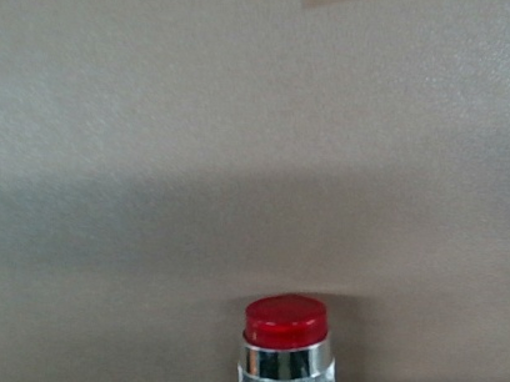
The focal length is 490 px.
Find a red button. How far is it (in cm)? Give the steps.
Position in the image: (288, 322)
Edges: (246, 322), (326, 322)
Size in the image = 326 - 246 = 80 px
Real size ≈ 2.2 cm
Depth = focal length * real size / size in the image = 490 * 2.2 / 80 = 13.5 cm
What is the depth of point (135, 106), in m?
0.142
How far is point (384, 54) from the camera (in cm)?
13.5
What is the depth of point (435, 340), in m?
0.151
